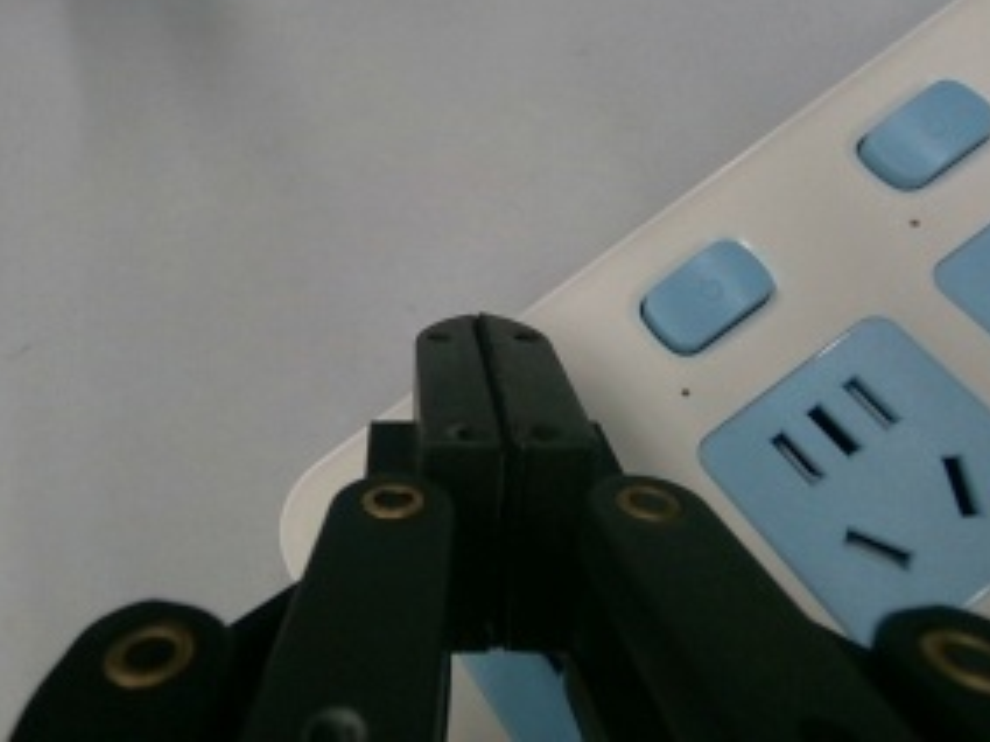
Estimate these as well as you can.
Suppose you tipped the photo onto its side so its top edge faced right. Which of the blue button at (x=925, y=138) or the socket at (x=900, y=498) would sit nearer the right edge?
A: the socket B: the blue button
B
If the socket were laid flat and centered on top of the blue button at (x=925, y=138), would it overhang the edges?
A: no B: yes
B
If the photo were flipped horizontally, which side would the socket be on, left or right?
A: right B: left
B
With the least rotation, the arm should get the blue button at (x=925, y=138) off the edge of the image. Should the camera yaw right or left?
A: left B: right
A
